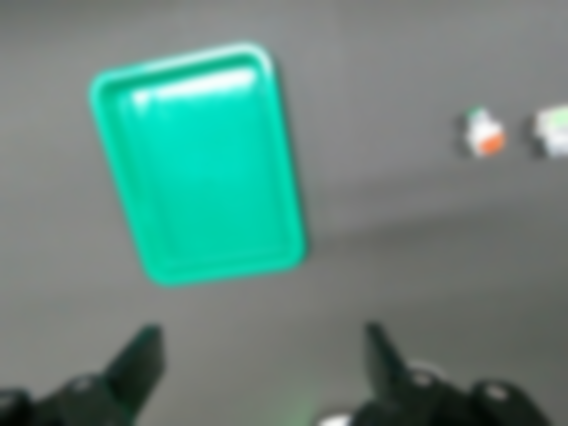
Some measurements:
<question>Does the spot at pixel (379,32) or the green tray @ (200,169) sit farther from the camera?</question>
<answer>the green tray @ (200,169)</answer>
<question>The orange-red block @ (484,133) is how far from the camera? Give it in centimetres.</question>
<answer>47.1 centimetres</answer>
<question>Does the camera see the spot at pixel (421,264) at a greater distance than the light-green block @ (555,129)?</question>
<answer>yes</answer>
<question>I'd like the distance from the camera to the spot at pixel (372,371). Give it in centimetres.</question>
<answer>13.7 centimetres</answer>
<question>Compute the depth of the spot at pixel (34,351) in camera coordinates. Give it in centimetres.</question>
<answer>65.9 centimetres</answer>
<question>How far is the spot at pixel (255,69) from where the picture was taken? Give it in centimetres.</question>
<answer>48.7 centimetres</answer>
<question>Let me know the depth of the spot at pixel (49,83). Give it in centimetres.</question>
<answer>50.8 centimetres</answer>
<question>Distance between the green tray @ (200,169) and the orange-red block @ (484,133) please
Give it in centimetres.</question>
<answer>41.4 centimetres</answer>
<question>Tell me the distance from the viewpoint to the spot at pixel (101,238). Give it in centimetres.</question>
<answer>57.9 centimetres</answer>
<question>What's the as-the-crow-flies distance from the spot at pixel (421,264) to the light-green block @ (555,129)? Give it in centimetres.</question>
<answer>26.5 centimetres</answer>
